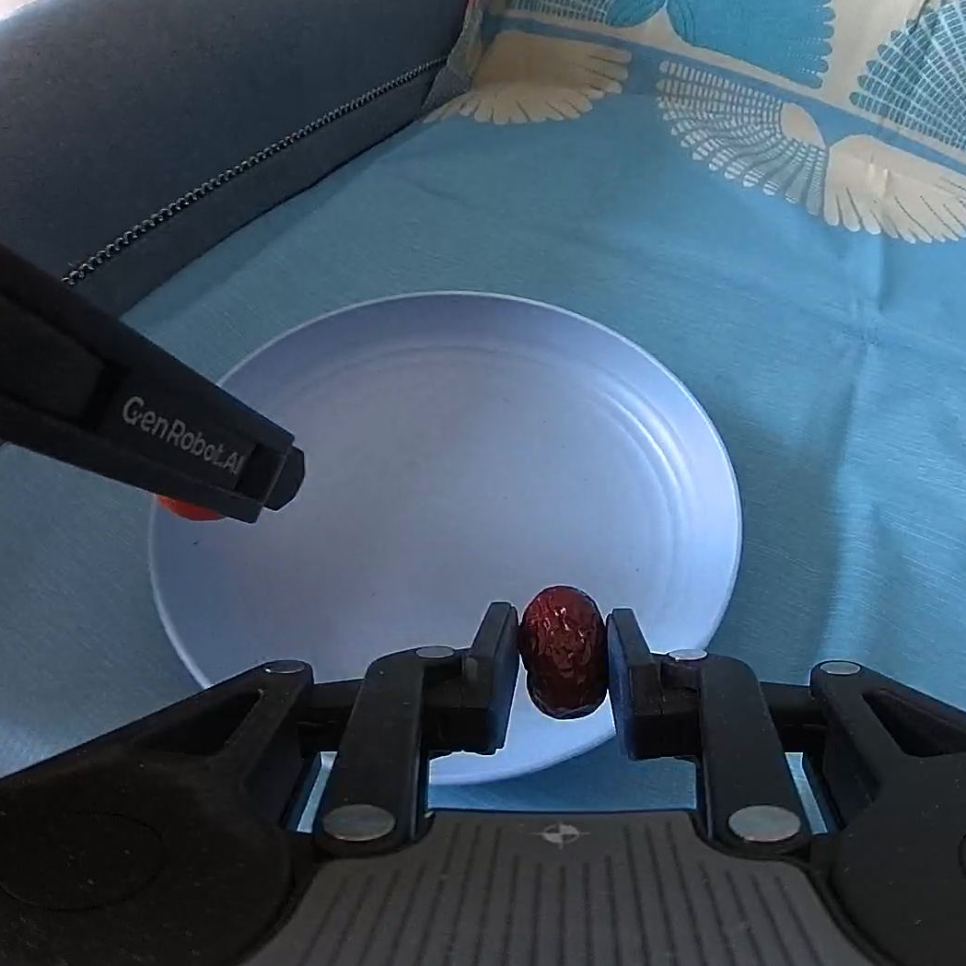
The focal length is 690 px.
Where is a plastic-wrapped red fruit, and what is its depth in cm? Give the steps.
Position in the image: (561, 632)
Endpoints: (558, 585), (566, 718)
Apparent size = √((566 - 558)² + (718 - 585)²) = 133 px
Physical size ≈ 2.6 cm
Distance from the camera = focal length × physical size / apparent size = 690 × 2.6 / 133 = 13.5 cm
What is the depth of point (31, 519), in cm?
21.1
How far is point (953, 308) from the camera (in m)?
0.35
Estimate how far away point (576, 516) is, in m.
0.24
